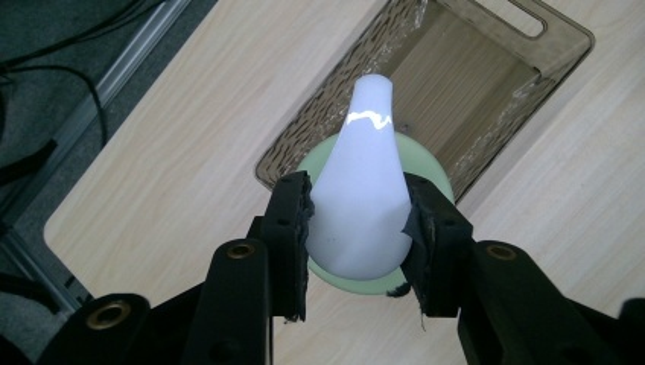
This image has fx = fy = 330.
Please give distance of pixel [19, 285] from pixel [291, 204].
[a] 137 centimeters
[b] 58 centimeters
[c] 89 centimeters
[d] 210 centimeters
a
Depth reading at pixel [514, 301]?
[a] 3 centimeters
[b] 10 centimeters
[c] 6 centimeters
[d] 2 centimeters
c
Tell me which of pixel [496, 169] and pixel [5, 119] is more distant from the lens.
[a] pixel [496, 169]
[b] pixel [5, 119]
b
Depth of pixel [19, 285] from the viewer?
[a] 416 centimeters
[b] 51 centimeters
[c] 207 centimeters
[d] 103 centimeters
d
What's the distance between pixel [574, 40] and pixel [496, 169]?
[a] 22 centimeters
[b] 13 centimeters
b
Report the depth value at pixel [574, 40].
[a] 52 centimeters
[b] 103 centimeters
[c] 202 centimeters
[d] 27 centimeters
d
In three-dimensional space, how far apart are pixel [5, 119] and pixel [101, 245]?
[a] 77 centimeters
[b] 116 centimeters
b
How far does the camera sit from pixel [291, 204]?
[a] 42 centimeters
[b] 15 centimeters
[c] 25 centimeters
[d] 9 centimeters
d
